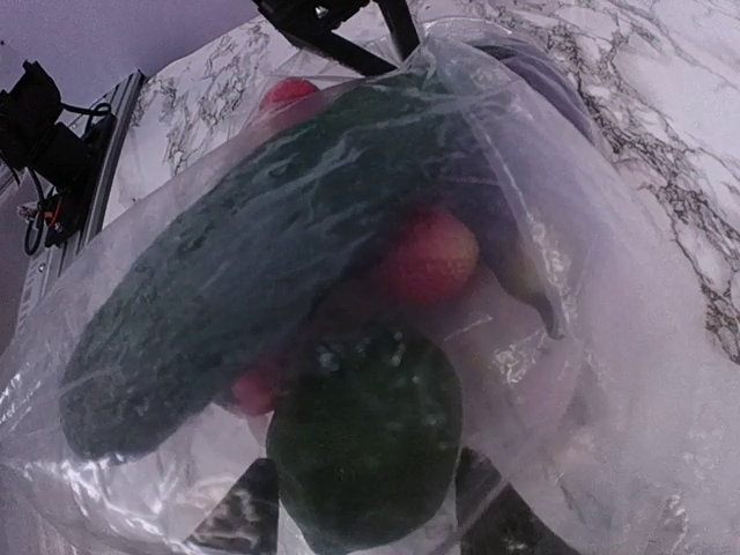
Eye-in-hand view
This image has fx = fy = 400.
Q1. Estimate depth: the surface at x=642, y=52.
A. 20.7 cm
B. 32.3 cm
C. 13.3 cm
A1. A.

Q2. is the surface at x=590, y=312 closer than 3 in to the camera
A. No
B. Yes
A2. A.

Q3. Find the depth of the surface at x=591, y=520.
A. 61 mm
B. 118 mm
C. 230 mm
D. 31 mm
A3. B.

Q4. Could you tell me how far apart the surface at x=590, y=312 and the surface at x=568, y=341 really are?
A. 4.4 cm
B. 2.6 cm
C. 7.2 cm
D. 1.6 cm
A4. D.

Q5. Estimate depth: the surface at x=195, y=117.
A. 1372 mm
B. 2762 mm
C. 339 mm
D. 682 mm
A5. C.

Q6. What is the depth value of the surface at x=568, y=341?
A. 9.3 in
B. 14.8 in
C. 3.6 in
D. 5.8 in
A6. D.

